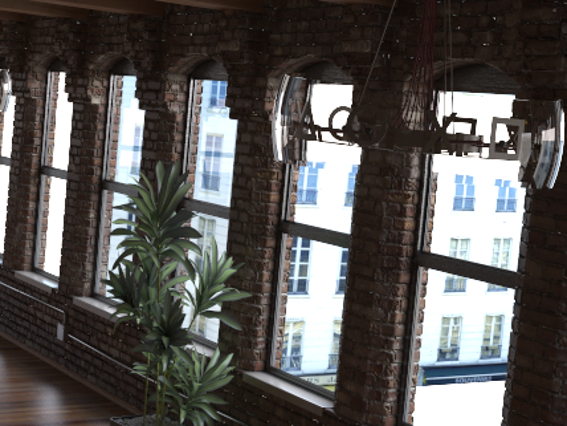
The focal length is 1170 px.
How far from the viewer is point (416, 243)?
267 inches

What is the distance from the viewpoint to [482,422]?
629cm

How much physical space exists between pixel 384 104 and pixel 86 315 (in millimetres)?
7736

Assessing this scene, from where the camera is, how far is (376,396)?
686cm

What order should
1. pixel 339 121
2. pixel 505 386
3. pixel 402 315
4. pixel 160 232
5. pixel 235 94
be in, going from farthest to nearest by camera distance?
1. pixel 235 94
2. pixel 160 232
3. pixel 402 315
4. pixel 505 386
5. pixel 339 121

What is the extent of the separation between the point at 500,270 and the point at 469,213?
403 mm

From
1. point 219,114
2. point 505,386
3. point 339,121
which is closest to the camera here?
point 339,121

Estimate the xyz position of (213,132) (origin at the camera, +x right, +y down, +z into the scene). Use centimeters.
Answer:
(-52, -61, 890)

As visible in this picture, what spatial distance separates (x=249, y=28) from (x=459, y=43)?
6.71 ft

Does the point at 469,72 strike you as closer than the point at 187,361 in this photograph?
Yes

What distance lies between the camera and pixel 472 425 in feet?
20.9

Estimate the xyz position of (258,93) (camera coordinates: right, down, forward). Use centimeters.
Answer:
(-16, -80, 792)

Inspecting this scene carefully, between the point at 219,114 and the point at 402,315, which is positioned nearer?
the point at 402,315

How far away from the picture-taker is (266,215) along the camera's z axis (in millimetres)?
7999

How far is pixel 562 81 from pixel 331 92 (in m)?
2.81

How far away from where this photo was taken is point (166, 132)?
922 centimetres

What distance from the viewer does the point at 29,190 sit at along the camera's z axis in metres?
11.7

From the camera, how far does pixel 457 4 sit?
20.5ft

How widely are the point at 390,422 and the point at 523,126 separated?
4188 mm

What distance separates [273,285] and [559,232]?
2821 mm

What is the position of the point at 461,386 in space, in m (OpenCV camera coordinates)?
(0.98, 0.96, 6.44)

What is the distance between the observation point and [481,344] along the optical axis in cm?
632

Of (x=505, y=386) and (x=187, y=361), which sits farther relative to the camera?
(x=187, y=361)
